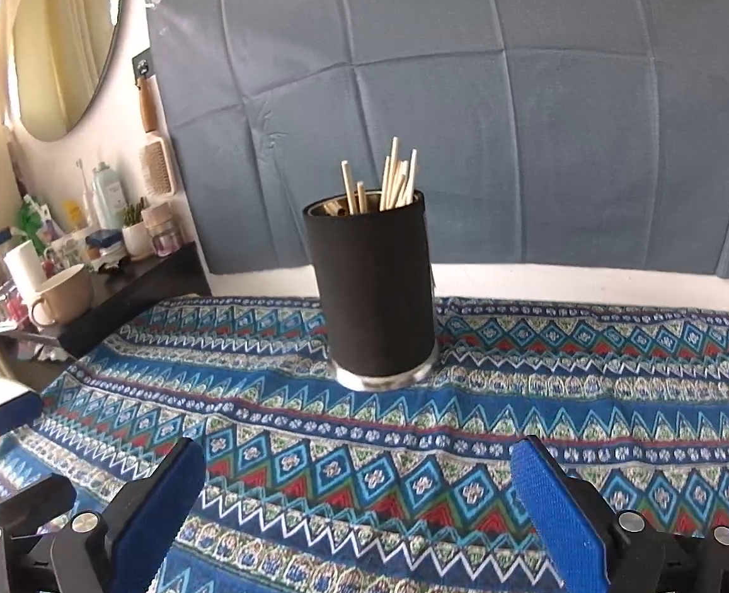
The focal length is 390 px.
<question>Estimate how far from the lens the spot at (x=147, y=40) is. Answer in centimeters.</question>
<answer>about 54.5 cm</answer>
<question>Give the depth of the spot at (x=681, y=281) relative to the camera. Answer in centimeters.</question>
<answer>about 44.5 cm</answer>
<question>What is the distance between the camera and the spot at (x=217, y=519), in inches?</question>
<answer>about 9.5 in</answer>
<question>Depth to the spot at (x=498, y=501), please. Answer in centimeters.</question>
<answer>about 22.8 cm</answer>
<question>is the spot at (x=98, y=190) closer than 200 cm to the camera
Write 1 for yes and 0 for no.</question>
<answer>1</answer>
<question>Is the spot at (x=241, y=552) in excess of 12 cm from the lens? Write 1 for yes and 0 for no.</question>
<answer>1</answer>
